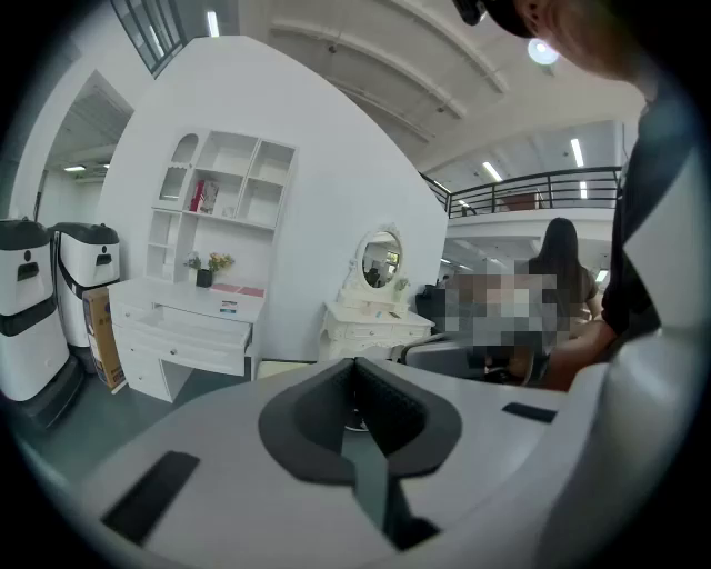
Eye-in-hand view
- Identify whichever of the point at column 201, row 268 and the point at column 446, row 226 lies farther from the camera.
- The point at column 446, row 226, by depth.
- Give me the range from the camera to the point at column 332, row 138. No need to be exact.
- 1.3 metres, roughly.
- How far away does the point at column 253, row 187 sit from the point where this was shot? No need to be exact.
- Roughly 1.1 metres.
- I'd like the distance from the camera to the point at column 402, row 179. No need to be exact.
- 1.7 metres.
